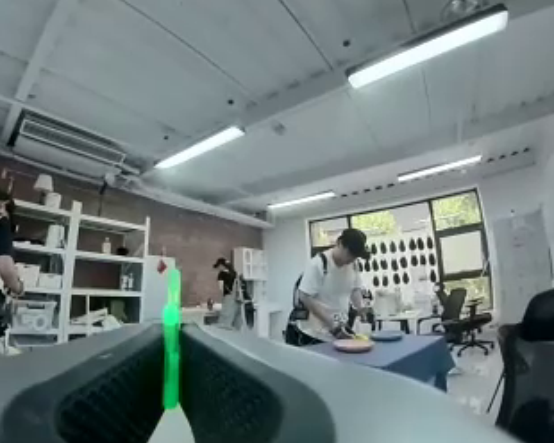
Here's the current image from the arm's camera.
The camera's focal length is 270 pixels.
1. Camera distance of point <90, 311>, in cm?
Its depth is about 267.6 cm.
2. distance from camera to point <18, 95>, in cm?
Approximately 149.6 cm.
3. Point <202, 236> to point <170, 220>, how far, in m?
Roughly 0.872 m in a straight line.
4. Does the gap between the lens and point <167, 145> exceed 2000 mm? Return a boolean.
true
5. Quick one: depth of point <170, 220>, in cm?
I'd estimate 462.3 cm.
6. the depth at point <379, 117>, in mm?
It's roughly 3164 mm from the lens.
